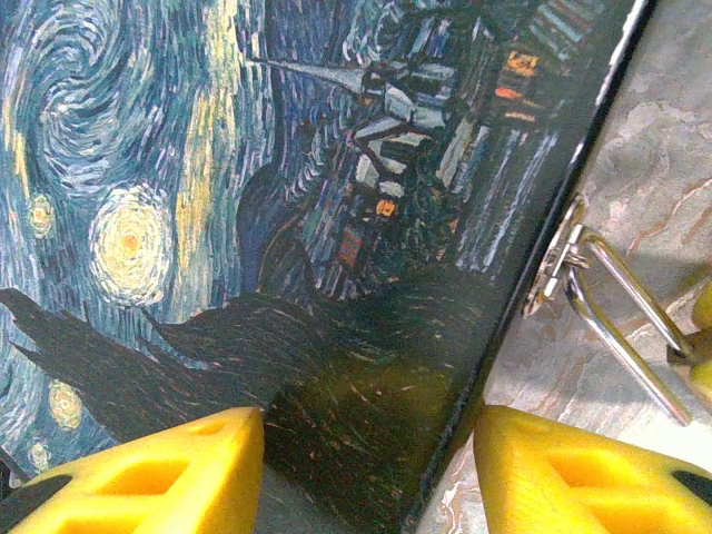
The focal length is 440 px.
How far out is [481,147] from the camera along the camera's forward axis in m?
0.071

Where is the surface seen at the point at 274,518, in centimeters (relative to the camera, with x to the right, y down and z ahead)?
(-2.0, 5.6, 9.7)

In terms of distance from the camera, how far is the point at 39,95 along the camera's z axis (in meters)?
0.123

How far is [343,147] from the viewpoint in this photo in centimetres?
8.2

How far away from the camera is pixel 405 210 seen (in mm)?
77

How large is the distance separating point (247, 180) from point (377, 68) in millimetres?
36

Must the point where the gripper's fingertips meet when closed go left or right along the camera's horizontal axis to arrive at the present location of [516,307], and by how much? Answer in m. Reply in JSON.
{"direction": "right", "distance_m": 0.024}

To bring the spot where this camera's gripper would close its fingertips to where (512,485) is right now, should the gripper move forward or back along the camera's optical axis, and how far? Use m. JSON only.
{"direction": "back", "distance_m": 0.021}

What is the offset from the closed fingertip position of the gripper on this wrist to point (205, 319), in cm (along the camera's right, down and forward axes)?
(-3.8, -2.3, 0.9)

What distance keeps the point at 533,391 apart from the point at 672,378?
0.133 feet

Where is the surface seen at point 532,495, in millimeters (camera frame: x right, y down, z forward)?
(25, 33, 63)

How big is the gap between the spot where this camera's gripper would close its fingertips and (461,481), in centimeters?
8.8

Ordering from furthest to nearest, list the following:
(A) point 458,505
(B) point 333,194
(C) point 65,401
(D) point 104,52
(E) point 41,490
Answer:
(A) point 458,505
(C) point 65,401
(D) point 104,52
(B) point 333,194
(E) point 41,490

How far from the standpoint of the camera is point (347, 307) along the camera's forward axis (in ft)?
0.274

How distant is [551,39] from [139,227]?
10.0cm

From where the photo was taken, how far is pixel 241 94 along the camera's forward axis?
92 millimetres

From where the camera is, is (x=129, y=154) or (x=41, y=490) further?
(x=129, y=154)

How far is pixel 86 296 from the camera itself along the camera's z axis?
4.85 inches

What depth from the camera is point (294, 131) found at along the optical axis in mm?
87

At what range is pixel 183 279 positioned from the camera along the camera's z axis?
0.105 meters

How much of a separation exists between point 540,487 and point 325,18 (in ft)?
0.284

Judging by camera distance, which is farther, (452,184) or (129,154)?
(129,154)

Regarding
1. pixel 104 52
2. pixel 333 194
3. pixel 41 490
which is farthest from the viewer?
pixel 104 52

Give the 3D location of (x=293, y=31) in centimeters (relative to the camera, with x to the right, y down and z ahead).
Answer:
(-1.3, -4.6, 8.5)

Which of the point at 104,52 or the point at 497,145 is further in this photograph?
the point at 104,52

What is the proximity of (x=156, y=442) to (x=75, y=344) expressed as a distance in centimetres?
7.4

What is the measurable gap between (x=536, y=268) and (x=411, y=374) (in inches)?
1.13
